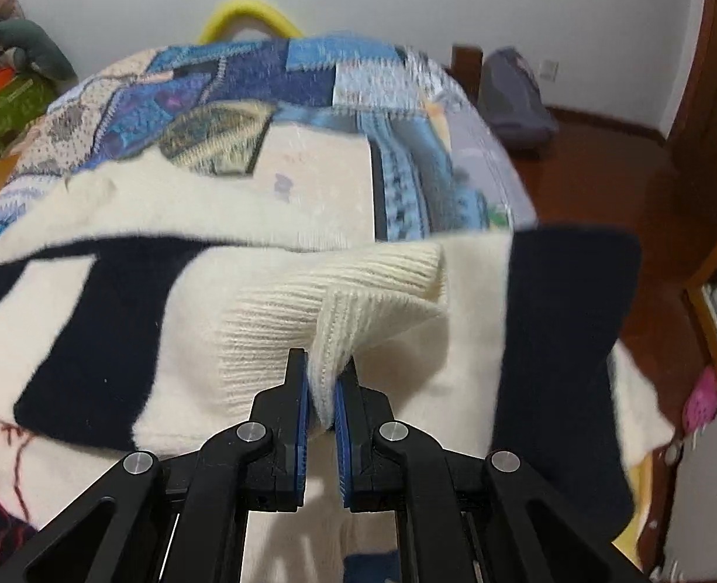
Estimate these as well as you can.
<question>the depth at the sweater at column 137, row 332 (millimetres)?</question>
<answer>~164 mm</answer>
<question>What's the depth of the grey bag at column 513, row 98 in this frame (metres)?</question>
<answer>~1.068 m</answer>
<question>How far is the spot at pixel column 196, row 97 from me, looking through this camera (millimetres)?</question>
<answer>~471 mm</answer>
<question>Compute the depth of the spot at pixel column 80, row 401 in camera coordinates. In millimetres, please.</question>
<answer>~143 mm</answer>
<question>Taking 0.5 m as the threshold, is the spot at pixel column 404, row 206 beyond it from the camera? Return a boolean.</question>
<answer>false</answer>
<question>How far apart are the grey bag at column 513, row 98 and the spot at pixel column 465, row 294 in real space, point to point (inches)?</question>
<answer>~49.1 in</answer>
